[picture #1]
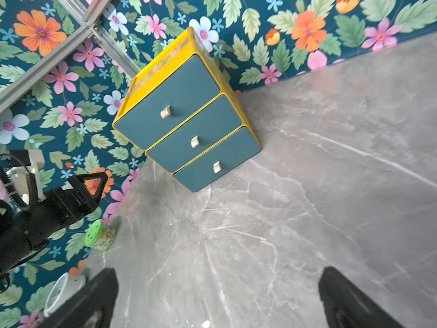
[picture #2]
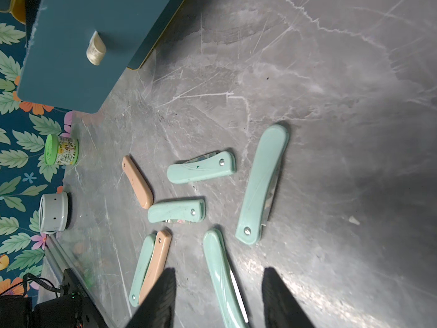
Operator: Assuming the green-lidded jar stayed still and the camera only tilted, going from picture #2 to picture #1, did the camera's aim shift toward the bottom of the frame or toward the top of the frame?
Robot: toward the top of the frame
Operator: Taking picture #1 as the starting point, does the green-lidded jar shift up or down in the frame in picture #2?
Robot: up
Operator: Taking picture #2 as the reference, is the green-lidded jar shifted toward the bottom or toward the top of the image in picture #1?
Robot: toward the bottom
